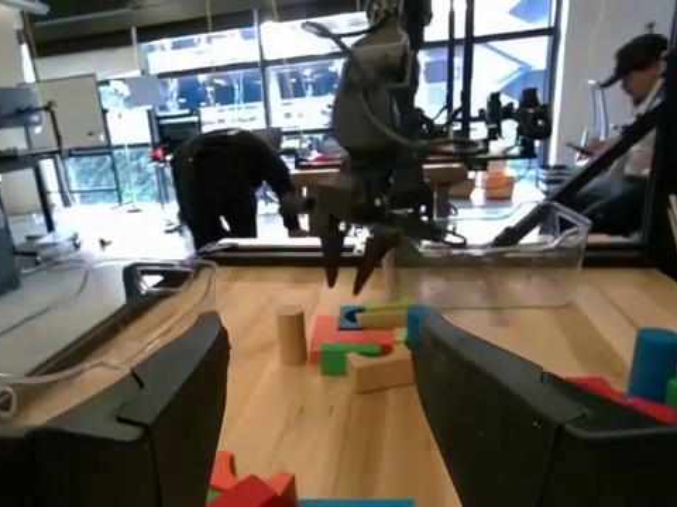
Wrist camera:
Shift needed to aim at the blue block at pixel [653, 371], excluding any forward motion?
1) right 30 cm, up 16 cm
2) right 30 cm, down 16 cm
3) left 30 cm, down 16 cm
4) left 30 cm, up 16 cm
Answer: 2)
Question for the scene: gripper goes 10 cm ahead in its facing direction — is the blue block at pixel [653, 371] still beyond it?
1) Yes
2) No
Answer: 1)
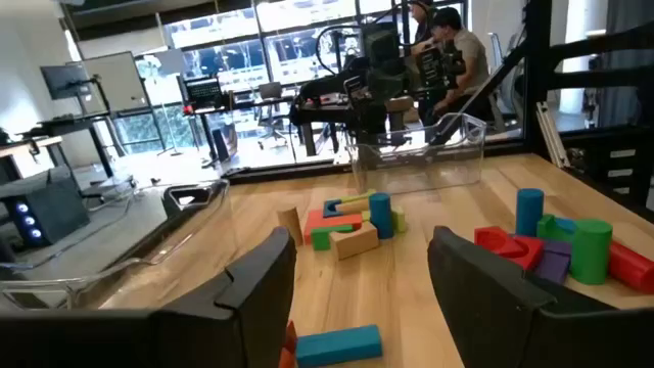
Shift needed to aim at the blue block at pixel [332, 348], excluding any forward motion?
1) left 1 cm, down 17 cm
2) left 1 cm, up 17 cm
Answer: 1)
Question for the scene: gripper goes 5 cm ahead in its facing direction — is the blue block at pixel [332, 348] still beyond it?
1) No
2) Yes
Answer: 2)
